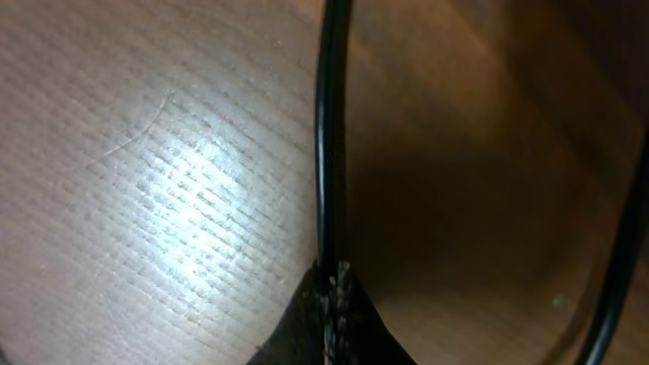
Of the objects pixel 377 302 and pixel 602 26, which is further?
pixel 377 302

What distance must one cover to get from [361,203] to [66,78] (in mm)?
85

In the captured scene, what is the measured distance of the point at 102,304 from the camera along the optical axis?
0.354 ft

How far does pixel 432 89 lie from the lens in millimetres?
81

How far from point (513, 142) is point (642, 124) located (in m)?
0.030

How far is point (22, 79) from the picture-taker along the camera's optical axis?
87 millimetres

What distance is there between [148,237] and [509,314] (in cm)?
11.2

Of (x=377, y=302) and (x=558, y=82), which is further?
(x=377, y=302)

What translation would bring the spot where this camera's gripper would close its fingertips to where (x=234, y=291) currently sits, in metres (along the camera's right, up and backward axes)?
(-0.027, 0.000, -0.008)

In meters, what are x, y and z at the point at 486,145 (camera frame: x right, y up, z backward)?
(0.042, 0.009, -0.084)

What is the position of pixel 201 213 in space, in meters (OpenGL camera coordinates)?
(-0.035, -0.009, -0.095)

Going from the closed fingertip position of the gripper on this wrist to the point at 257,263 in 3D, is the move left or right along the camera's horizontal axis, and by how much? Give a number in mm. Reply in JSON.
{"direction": "left", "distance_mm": 19}

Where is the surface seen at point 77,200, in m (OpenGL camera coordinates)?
(-0.072, -0.006, -0.097)

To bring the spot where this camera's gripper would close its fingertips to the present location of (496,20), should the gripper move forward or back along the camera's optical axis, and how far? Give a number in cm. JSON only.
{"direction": "back", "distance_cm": 1.9}

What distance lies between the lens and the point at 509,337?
0.101 m

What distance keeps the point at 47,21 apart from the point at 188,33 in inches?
1.43

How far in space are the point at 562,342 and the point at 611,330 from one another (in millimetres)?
14

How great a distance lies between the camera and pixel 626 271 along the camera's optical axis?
0.092 meters

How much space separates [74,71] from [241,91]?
45 mm

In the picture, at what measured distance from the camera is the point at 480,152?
0.085 metres

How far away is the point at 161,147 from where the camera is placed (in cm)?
9.0

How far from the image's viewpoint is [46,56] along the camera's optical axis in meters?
0.085

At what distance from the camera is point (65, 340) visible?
0.114m

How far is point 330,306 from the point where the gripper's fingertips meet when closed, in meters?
0.022
